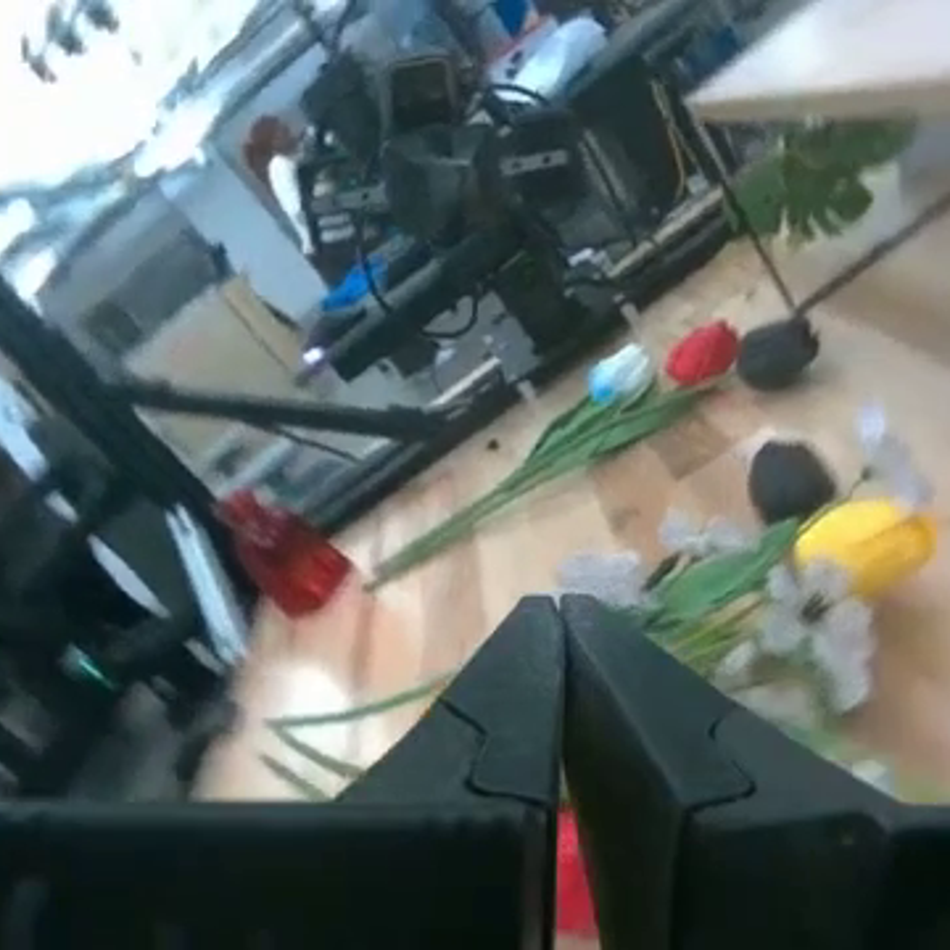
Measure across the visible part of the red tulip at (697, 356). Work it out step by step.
True size ≈ 4.5 cm
Endpoints: (669, 371), (737, 336)
Size in pixels = √((737 - 669)² + (371 - 336)²) = 76 px
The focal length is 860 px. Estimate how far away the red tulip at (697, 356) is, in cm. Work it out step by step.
Distance from the camera = focal length · true size / size in pixels = 860 · 4.5 / 76 = 50.9 cm
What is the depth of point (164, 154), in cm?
372.1
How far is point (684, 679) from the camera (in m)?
0.080
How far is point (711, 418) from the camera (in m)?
0.500
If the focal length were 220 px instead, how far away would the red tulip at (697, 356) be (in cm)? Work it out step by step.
Distance from the camera = focal length · true size / size in pixels = 220 · 4.5 / 76 = 13.0 cm
